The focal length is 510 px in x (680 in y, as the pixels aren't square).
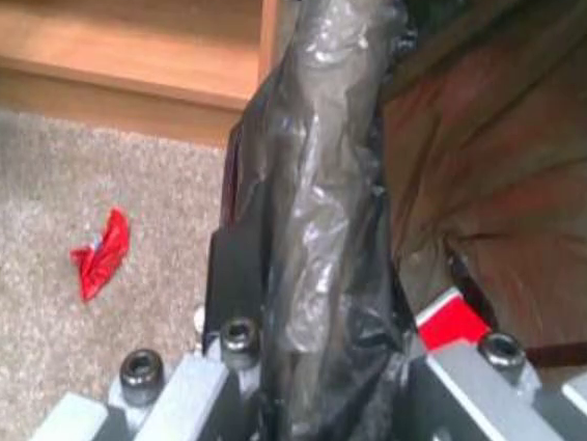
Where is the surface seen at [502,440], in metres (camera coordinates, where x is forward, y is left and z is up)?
(0.078, -0.030, -0.024)

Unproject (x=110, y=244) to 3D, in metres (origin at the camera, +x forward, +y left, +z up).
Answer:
(0.508, 0.188, -0.019)

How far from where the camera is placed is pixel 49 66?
55.5 centimetres

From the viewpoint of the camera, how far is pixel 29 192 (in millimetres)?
544

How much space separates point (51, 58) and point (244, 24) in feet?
0.777

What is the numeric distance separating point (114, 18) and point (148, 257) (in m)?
0.251

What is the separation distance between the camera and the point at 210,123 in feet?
1.952

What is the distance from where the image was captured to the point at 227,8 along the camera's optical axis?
2.165 feet

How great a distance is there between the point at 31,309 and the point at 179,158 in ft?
0.686

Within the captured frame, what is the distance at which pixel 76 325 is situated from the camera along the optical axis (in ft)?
1.543

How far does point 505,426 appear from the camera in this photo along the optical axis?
8.1 centimetres

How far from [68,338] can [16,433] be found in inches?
2.99

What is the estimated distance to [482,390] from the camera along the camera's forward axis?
0.087 metres

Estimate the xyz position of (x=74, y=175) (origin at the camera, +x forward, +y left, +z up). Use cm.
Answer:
(56.6, 25.3, 3.8)

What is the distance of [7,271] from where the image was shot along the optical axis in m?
0.489

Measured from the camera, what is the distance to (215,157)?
1.994 feet

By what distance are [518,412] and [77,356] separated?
1.457ft
